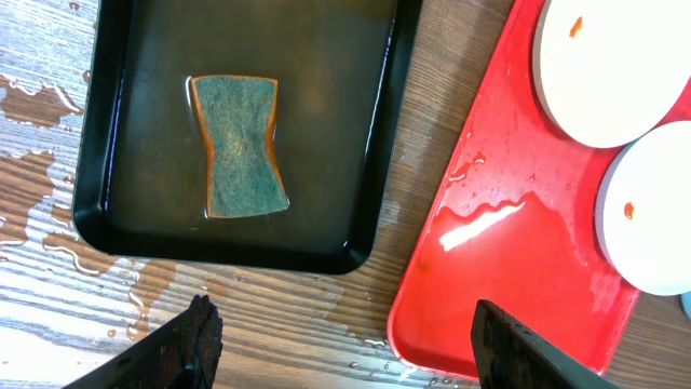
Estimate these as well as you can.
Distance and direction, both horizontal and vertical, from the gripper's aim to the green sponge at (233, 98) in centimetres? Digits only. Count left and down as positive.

+7.1, -2.9

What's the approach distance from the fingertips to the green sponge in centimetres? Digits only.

15.6

